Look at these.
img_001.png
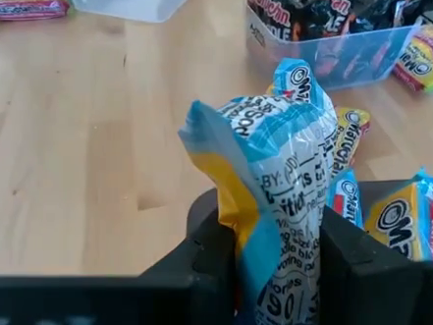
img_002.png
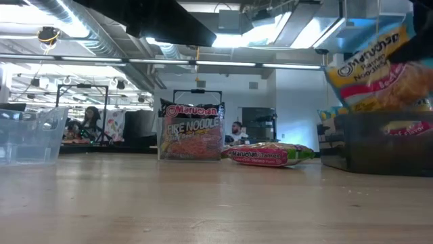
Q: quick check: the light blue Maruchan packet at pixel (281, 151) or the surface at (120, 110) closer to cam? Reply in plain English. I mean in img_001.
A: The light blue Maruchan packet at pixel (281, 151), it seems.
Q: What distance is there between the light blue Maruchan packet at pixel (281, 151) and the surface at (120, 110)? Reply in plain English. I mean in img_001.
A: Somewhere around 35.7 centimetres.
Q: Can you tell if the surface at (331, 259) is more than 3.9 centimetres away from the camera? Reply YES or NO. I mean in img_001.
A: YES
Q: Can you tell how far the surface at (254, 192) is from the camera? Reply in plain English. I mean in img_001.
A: Somewhere near 7.1 centimetres.
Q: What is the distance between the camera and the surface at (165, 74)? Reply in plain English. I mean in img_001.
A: It's roughly 44.5 centimetres from the lens.
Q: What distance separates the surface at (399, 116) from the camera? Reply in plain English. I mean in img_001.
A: About 37.7 centimetres from the camera.
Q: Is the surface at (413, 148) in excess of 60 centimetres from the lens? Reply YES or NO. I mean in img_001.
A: NO
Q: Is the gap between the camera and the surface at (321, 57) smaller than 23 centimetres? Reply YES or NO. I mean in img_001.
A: NO
